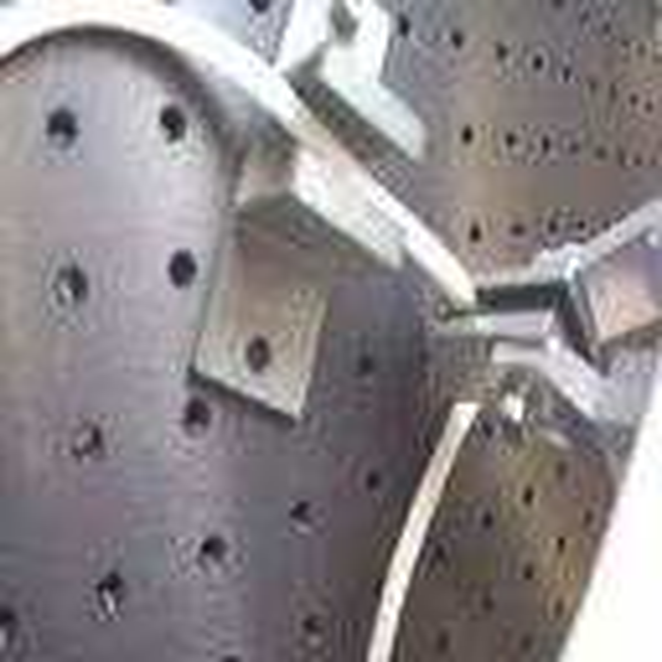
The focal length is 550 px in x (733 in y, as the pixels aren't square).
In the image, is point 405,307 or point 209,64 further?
point 405,307

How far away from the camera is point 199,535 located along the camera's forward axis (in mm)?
116

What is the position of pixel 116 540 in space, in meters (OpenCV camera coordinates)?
(-0.046, 0.032, 0.105)

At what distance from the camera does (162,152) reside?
110 millimetres

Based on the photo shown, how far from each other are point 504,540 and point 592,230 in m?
0.11

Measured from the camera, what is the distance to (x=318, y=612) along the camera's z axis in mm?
136

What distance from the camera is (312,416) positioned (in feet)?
0.44

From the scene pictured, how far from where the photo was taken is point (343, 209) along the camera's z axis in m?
0.10

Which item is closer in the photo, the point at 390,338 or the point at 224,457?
the point at 224,457

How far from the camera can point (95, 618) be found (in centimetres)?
10.2

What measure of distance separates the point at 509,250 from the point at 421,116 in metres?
0.05

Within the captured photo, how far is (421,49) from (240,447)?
10.2 cm

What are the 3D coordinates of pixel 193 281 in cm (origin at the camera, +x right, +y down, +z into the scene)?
(-3.1, -0.9, 11.5)

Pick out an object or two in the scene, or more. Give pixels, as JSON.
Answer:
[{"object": "cable", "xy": [405, 219]}]

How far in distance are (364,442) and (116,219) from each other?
0.08 metres

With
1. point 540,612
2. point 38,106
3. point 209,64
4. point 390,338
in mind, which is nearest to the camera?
point 38,106

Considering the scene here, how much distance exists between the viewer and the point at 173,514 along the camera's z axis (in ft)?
0.37

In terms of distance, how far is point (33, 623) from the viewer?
0.09 m
